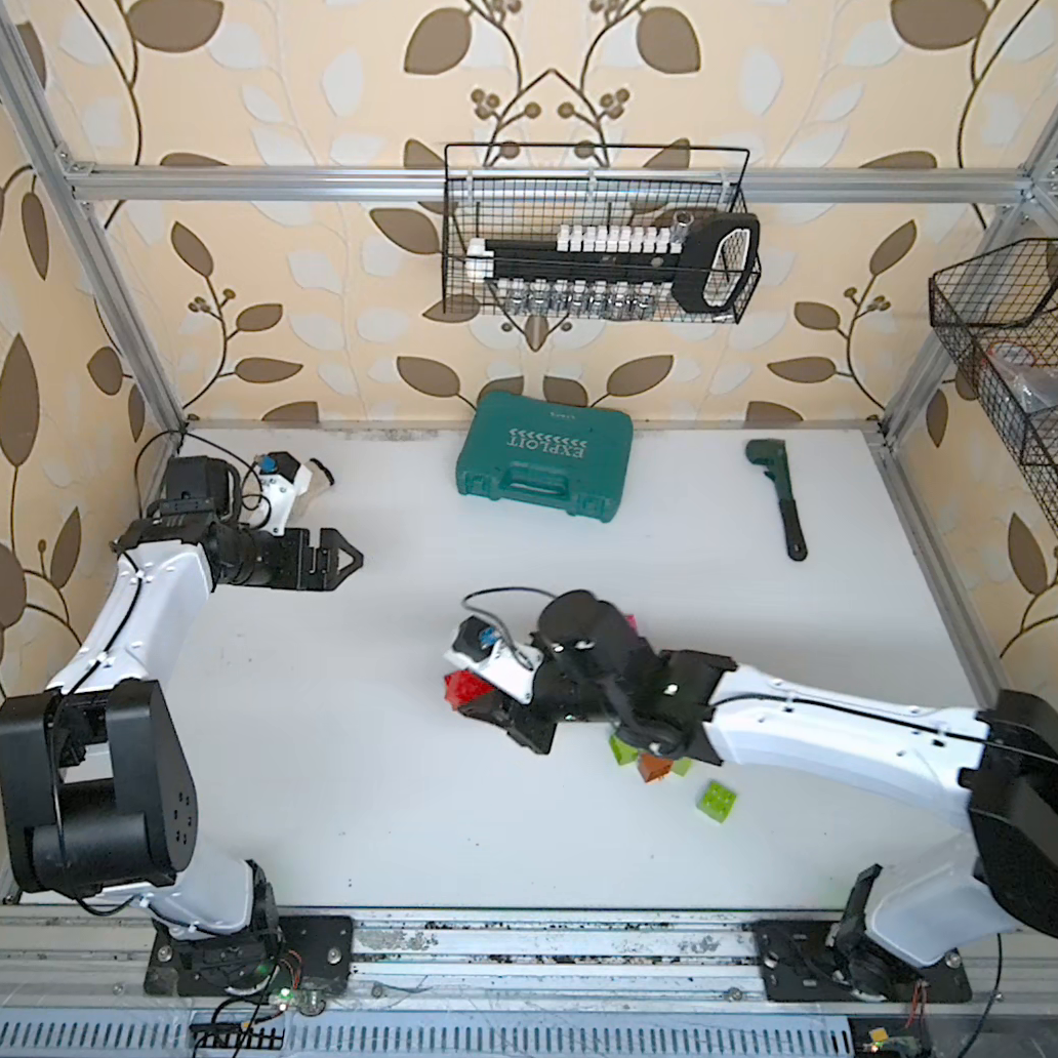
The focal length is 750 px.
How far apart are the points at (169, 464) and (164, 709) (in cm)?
31.1
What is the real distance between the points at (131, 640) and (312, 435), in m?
0.753
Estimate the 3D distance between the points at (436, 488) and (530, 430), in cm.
17.0
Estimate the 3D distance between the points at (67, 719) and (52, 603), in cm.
56.1
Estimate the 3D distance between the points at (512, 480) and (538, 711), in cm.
48.4
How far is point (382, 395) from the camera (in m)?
1.224
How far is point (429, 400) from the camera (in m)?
1.221
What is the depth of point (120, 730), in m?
0.448
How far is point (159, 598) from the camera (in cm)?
55.5
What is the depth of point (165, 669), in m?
0.531
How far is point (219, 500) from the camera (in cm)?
73.4
